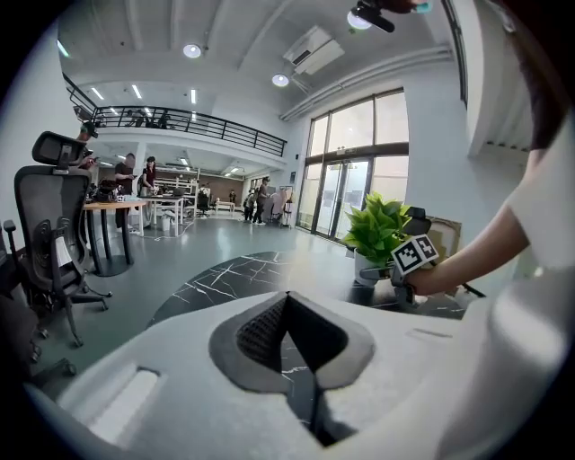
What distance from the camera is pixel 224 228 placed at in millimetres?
3473

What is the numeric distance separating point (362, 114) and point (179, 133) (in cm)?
561.1

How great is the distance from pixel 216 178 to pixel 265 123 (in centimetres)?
328.2

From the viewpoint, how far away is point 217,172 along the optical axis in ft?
18.96

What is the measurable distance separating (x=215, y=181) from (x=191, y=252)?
5066 mm

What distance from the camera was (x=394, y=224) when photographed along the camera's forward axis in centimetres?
31.7

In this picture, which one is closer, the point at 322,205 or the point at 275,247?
the point at 275,247

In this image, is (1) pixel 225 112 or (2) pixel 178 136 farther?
(1) pixel 225 112

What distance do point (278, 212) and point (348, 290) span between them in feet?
15.08

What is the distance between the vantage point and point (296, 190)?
15.806 feet

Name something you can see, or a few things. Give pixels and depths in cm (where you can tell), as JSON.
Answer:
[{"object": "plant", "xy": [381, 228], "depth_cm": 32.7}, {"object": "chair", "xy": [46, 225]}]

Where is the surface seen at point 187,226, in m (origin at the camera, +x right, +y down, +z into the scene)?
(-2.553, -0.029, 3.004)

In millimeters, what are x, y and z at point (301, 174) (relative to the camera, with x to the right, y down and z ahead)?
(513, -1973, 4805)

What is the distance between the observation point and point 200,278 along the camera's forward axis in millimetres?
294

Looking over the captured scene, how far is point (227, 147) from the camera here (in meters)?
4.09

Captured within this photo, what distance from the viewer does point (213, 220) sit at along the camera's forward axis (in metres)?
4.20

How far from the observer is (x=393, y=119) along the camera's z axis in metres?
2.38

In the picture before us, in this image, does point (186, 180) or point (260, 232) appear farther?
point (186, 180)
